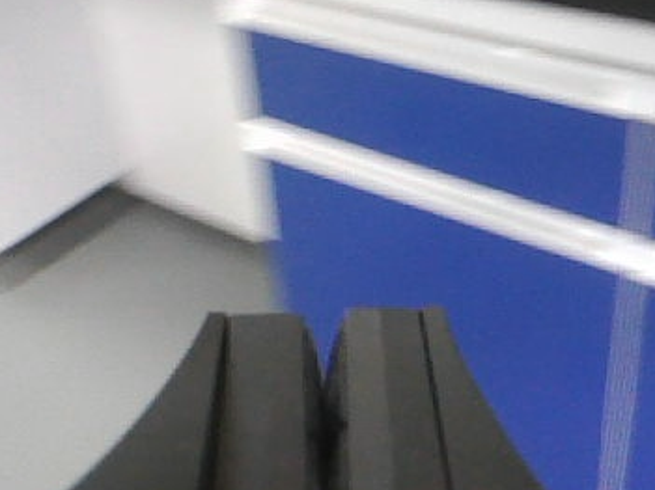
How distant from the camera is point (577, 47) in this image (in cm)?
62.2

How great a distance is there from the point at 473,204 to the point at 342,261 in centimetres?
18.9

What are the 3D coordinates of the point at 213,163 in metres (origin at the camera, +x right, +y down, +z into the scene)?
(-0.194, -0.140, 1.557)

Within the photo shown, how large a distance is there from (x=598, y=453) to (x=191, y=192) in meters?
0.964

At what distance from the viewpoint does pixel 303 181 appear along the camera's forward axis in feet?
2.931

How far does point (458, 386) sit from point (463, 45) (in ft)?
1.999

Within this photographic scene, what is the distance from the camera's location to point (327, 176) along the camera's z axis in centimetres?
86.6

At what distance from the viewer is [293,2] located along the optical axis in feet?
2.492

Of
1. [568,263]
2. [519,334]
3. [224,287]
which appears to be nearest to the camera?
[568,263]

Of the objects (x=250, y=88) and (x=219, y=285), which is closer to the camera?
(x=250, y=88)

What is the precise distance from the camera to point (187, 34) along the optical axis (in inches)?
56.11

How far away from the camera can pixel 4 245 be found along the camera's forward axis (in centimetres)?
152.9

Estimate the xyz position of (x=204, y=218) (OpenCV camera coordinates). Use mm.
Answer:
(-223, -48, 1668)

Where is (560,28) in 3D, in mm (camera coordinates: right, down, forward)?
(160, -148, 619)

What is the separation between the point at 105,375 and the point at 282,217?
1.922 feet

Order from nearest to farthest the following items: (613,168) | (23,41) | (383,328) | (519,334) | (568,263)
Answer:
1. (383,328)
2. (613,168)
3. (568,263)
4. (519,334)
5. (23,41)

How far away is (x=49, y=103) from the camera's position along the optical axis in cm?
145.8

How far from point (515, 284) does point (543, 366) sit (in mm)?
87

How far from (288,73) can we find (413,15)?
0.165 m

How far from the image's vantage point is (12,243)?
1545 millimetres

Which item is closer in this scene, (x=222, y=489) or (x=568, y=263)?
(x=222, y=489)

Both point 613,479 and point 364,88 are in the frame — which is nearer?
point 364,88

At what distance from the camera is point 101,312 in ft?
4.958
